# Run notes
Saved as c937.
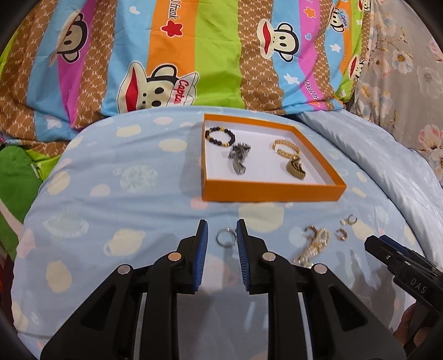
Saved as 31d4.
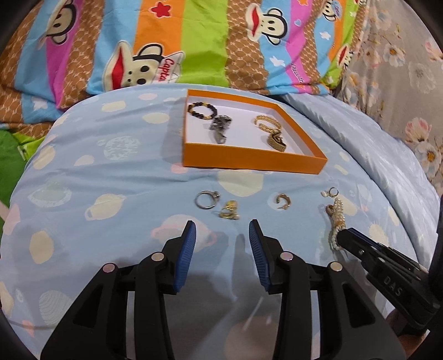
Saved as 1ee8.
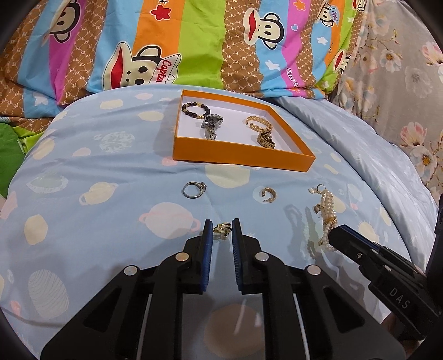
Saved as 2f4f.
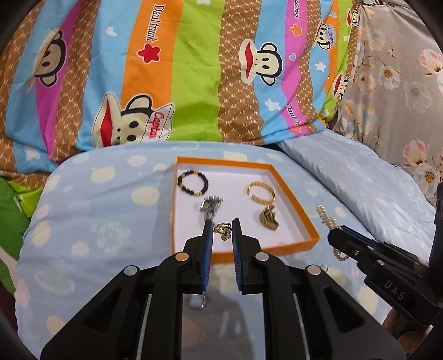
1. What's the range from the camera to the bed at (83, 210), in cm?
19.6
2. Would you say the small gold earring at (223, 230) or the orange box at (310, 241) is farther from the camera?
orange box
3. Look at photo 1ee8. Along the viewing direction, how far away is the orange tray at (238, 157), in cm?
21.1
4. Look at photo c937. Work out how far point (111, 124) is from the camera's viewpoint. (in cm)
30.6
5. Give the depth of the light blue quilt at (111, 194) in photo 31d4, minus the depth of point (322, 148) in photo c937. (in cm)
-22.2
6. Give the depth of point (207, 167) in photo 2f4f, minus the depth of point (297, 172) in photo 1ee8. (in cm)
10.0
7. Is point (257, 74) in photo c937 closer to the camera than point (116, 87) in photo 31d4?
no
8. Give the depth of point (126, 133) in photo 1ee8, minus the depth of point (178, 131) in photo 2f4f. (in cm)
-21.4
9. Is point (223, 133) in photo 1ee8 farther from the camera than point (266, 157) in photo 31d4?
yes
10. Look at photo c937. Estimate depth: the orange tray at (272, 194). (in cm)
19.0
